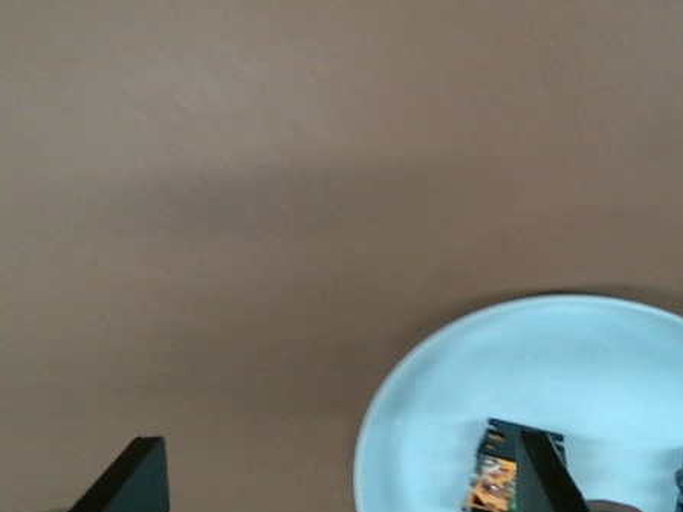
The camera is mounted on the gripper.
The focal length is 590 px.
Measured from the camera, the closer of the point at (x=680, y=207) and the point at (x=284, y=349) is the point at (x=680, y=207).
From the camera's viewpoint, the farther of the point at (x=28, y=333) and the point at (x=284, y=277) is the point at (x=28, y=333).
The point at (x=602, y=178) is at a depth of 21 centimeters.
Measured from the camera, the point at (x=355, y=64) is 23 centimeters away.
